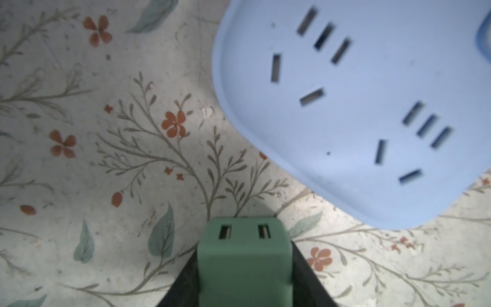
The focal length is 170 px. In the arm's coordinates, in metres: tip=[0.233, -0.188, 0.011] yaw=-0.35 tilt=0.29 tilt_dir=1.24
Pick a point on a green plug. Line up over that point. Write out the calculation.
Green plug: pixel (243, 263)
Spot straight below the gripper: (244, 253)
Gap right in the image ≈ 0.000 m
Gap up in the image ≈ 0.013 m (measured parallel to the ground, though from here the point appears below the landing spot)
Image right, in the arm's axes = (cos(yaw), sin(yaw)) = (cos(-0.35), sin(-0.35)) = (0.939, -0.343)
Image up, in the arm's axes = (-sin(yaw), cos(yaw)) = (0.343, 0.939)
Move = gap right × image right + gap up × image up = 0.000 × (0.939, -0.343) + 0.013 × (0.343, 0.939) = (0.004, 0.012) m
New position = tip + move = (0.233, -0.188) + (0.004, 0.012) = (0.237, -0.176) m
Distance to move = √(0.004² + 0.012²) = 0.013 m
Already lined up (within 0.02 m)? 0.013 < 0.02, so yes
